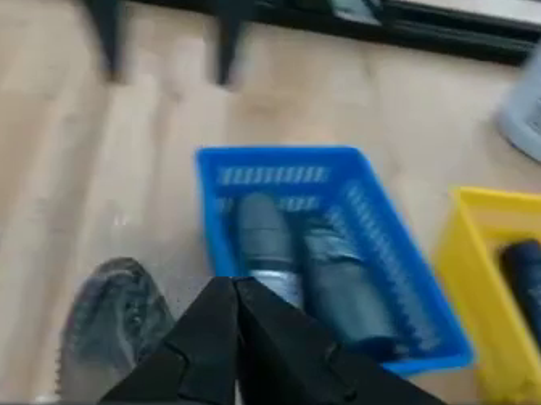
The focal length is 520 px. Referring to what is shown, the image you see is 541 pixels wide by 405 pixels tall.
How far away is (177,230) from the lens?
344 millimetres

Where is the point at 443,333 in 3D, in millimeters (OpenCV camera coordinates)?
(85, 66, 279)

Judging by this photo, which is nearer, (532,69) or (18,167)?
(18,167)

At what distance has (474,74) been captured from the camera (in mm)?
589

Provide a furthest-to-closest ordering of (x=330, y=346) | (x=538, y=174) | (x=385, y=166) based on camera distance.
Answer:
1. (x=538, y=174)
2. (x=385, y=166)
3. (x=330, y=346)

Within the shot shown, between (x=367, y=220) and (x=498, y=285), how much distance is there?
7.8cm

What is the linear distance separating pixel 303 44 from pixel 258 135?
16.5 centimetres

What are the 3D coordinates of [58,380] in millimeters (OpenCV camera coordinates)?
(-109, 92, 253)

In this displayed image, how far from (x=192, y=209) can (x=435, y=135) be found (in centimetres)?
24.7

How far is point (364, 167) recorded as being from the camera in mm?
344

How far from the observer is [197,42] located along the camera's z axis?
505mm

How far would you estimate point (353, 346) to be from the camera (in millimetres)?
275

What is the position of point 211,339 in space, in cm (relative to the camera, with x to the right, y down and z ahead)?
(-0.9, 2.0, 7.4)

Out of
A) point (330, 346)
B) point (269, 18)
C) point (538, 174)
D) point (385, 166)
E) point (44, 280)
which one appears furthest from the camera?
point (269, 18)

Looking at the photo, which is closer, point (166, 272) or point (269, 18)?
point (166, 272)

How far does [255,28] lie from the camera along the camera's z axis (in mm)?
547

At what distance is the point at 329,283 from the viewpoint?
29.9cm

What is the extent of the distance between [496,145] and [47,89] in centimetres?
39.6

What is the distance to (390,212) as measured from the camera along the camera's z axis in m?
0.322

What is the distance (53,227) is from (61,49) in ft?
0.673

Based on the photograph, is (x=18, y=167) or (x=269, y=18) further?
(x=269, y=18)

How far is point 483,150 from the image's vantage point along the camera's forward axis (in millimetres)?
498

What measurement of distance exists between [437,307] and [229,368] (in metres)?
0.237
